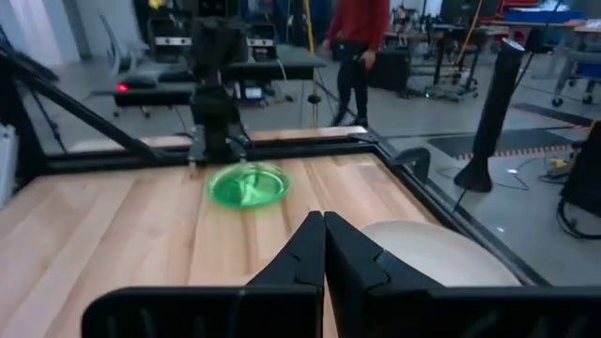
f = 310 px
How far apart, point to point, are the surface at (407,75) and the surface at (343,208)? Report lengths in meters.

Around 4.20 metres

Compare the surface at (392,42) with the surface at (263,252): which one is closer to the camera?

The surface at (263,252)

Not the pixel distance, the real one: how far is the surface at (548,34) from the surface at (392,42)? Report lengths in meters.

Around 2.04 metres

